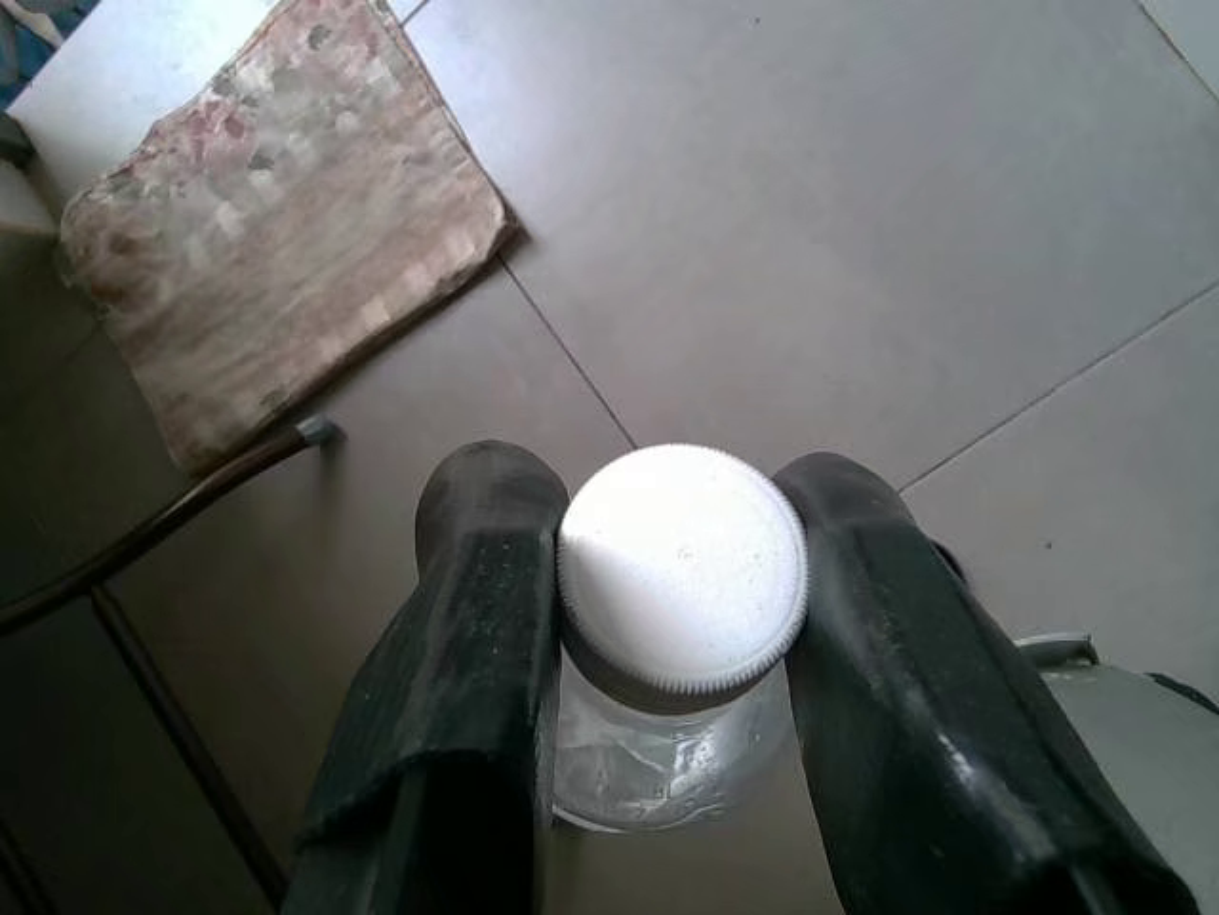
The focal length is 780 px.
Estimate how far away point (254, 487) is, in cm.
76.3
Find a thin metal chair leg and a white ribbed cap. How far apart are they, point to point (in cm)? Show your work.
Thin metal chair leg: at (141, 668), depth ≈ 65.9 cm
White ribbed cap: at (682, 561), depth ≈ 7.8 cm
Difference across the image ≈ 44.8 cm
Depth difference = 65.9 - 7.8 = 58.1 cm
Distance = sqrt(difference across the image^2 + depth difference^2) = sqrt(44.8^2 + 58.1^2) = 73.4 cm
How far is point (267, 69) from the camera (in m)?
0.705
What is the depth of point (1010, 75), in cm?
58.9
